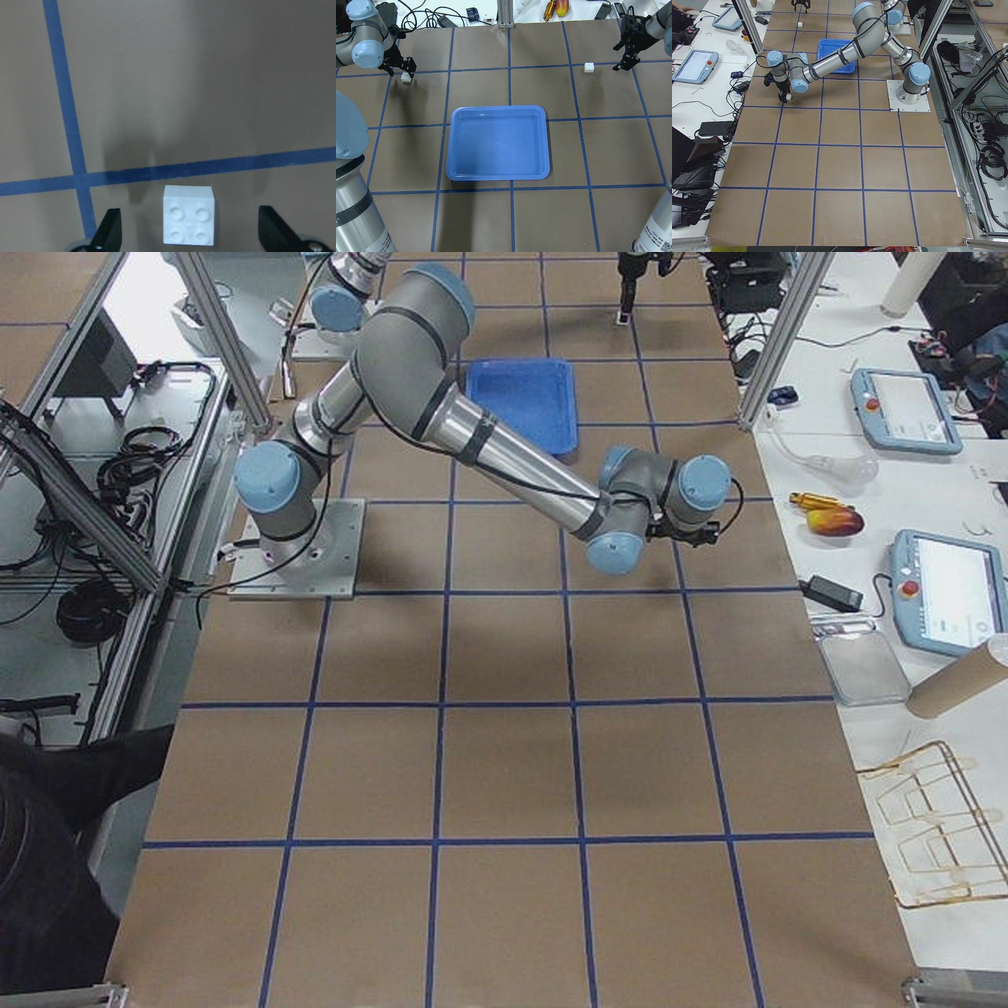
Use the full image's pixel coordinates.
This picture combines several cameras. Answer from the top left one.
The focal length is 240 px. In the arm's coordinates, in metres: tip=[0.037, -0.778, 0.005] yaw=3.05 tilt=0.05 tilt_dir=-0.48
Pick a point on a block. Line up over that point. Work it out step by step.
Block: at (189, 223)
Spot straight below the gripper: (188, 214)
Offset right in the picture ≈ 0.000 m
Offset up in the picture ≈ -0.002 m
Picture right, in the arm's axes = (cos(yaw), sin(yaw)) = (cos(3.05), sin(3.05)) = (-0.996, 0.091)
Picture up, in the arm's axes = (-sin(yaw), cos(yaw)) = (-0.091, -0.996)
Move = offset right × picture right + offset up × picture up = 0.000 × (-0.996, 0.091) + (-0.002) × (-0.091, -0.996) = (0.000, 0.002) m
Goal = tip + move = (0.037, -0.778) + (0.000, 0.002) = (0.037, -0.776) m
Length of the move = √(0.000² + 0.002²) = 0.002 m
Lined up already (within 0.02 m)? 0.002 < 0.02, so yes
